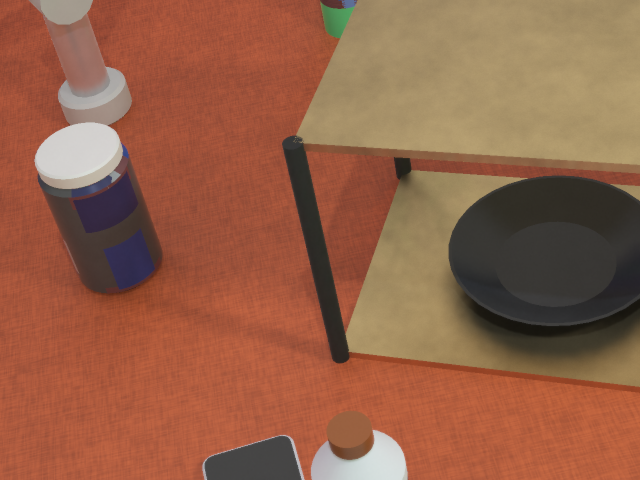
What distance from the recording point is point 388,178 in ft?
3.810

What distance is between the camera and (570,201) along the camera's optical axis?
1069 millimetres

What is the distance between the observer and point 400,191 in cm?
113.4

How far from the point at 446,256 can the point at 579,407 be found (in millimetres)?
197

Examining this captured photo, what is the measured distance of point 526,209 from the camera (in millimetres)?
1073

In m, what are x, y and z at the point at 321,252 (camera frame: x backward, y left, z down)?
(-0.913, -0.001, 0.010)

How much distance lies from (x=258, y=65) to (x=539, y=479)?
62.6 centimetres

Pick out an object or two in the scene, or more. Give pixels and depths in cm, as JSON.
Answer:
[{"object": "jar", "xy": [98, 207], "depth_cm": 102.8}]

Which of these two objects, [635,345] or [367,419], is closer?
[367,419]

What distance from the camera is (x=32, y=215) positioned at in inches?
47.54

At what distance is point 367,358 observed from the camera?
3.278ft

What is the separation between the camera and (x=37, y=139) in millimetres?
1300

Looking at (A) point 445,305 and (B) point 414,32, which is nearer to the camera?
(B) point 414,32

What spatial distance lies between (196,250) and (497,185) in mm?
291

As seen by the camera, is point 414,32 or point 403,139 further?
point 414,32

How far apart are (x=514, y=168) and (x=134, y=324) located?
0.389 meters

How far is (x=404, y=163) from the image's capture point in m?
1.141

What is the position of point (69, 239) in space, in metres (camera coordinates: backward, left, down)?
(-1.062, 0.224, 0.000)
